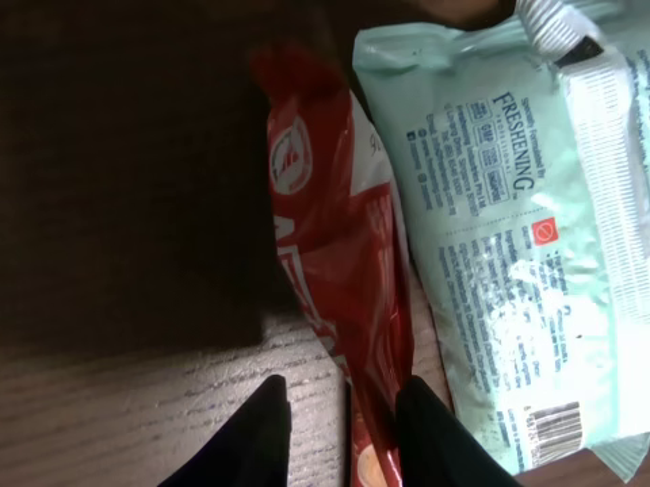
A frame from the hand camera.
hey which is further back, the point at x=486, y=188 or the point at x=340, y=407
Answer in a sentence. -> Of the point at x=486, y=188 and the point at x=340, y=407, the one sitting further away is the point at x=340, y=407.
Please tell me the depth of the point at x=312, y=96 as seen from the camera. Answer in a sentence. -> Relative to the camera, the point at x=312, y=96 sits at a depth of 8.5 cm.
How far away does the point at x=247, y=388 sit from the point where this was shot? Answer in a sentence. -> The point at x=247, y=388 appears at a camera distance of 11.2 cm.
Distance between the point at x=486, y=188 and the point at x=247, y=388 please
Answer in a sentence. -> The distance from the point at x=486, y=188 to the point at x=247, y=388 is 7.5 cm.
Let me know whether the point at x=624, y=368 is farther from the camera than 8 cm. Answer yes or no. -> yes
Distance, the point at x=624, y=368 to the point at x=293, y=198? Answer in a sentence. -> The Euclidean distance from the point at x=624, y=368 to the point at x=293, y=198 measures 9.1 cm.
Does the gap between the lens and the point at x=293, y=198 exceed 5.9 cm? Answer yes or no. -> yes
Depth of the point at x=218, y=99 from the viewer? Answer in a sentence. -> The z-distance from the camera to the point at x=218, y=99 is 9.5 cm.
